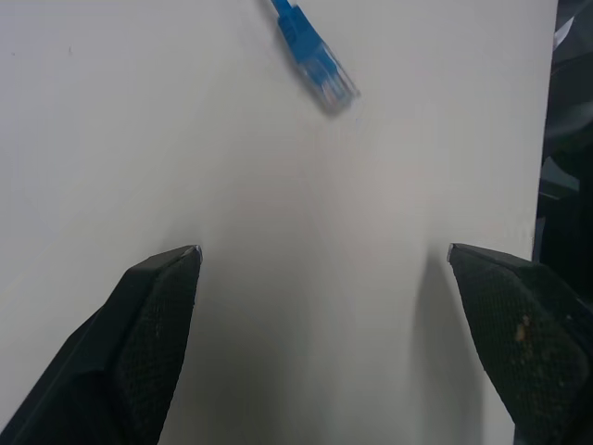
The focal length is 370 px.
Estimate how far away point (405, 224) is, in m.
0.11
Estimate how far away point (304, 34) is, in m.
0.12
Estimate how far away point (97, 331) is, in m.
0.06
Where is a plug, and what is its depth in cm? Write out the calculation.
Pixel: (326, 82)
Edges: (295, 63), (325, 42)
Apparent size = sqrt((325 - 295)**2 + (63 - 42)**2) = 37 px
True size ~ 1.2 cm
Distance from the camera = focal length * true size / apparent size = 370 * 1.2 / 37 = 12.0 cm
